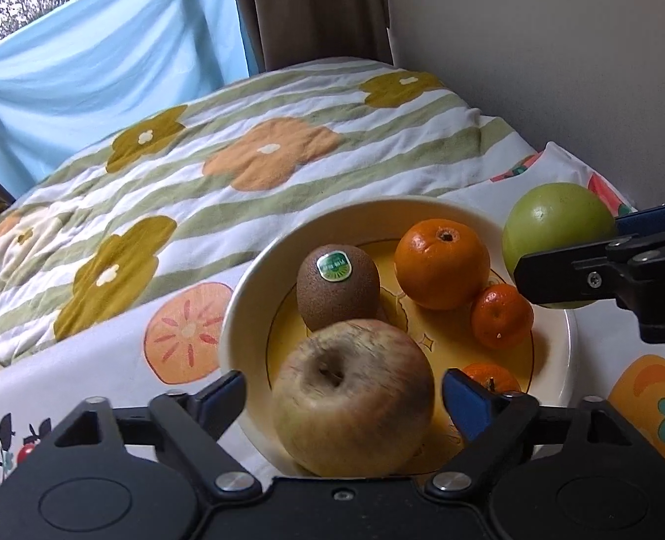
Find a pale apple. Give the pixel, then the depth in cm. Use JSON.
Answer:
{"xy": [353, 399], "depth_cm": 13.0}

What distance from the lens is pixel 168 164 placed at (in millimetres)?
789

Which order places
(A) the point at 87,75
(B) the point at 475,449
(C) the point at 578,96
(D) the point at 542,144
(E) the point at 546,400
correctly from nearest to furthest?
(B) the point at 475,449, (E) the point at 546,400, (C) the point at 578,96, (D) the point at 542,144, (A) the point at 87,75

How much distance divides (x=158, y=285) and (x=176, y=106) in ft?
2.418

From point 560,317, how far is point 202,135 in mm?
893

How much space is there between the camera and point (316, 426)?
0.429 feet

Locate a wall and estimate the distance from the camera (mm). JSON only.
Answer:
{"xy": [572, 50], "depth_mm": 547}

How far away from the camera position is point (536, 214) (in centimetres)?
12.6

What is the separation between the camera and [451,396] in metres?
0.129

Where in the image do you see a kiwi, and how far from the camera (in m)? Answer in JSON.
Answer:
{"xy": [338, 286], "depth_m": 0.199}

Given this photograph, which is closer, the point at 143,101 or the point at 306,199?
the point at 306,199

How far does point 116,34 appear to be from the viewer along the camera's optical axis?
0.970 meters

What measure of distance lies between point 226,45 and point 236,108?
555 mm

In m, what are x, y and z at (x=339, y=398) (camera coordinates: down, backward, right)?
(0.048, -0.133, 0.002)

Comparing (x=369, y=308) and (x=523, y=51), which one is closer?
(x=369, y=308)

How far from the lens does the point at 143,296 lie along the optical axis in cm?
49.8

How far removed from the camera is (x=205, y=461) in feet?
0.215

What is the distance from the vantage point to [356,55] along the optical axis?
1237 millimetres

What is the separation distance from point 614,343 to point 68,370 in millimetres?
411

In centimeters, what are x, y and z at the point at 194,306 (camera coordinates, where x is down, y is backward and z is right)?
(2.7, -26.2, -10.4)

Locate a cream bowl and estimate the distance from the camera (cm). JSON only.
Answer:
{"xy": [242, 306], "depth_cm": 21.3}
